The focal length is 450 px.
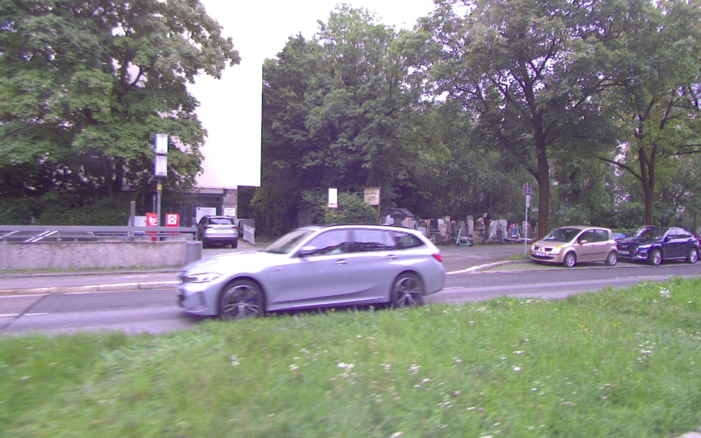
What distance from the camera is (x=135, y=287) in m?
10.2

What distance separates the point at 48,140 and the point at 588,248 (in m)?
21.8

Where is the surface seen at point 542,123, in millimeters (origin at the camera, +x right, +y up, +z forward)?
(9555, 4614, 22676)

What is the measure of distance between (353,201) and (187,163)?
8878 mm

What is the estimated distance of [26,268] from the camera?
11.5 m

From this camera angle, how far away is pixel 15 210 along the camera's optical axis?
690 inches

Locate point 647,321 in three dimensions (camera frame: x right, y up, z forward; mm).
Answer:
(3890, -1288, 6020)

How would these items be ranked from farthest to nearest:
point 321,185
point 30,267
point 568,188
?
point 568,188
point 321,185
point 30,267

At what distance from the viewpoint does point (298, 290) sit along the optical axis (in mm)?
6871

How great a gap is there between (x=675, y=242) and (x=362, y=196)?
51.7 ft

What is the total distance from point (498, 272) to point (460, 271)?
19.9ft

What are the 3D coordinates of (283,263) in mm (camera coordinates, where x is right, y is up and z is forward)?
(-1016, -646, 6775)

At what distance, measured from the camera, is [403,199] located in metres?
37.5

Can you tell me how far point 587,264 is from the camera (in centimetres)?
1720

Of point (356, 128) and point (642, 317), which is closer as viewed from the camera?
point (642, 317)

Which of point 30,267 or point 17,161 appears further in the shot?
point 17,161

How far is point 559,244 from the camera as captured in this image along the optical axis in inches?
708

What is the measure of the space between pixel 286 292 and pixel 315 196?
22.8 m

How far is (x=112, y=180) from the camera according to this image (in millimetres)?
20680

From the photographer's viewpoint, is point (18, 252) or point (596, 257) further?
point (596, 257)

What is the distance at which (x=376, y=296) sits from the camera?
737cm

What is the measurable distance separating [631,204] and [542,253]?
2372 centimetres

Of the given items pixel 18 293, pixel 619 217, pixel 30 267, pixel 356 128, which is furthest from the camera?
pixel 619 217
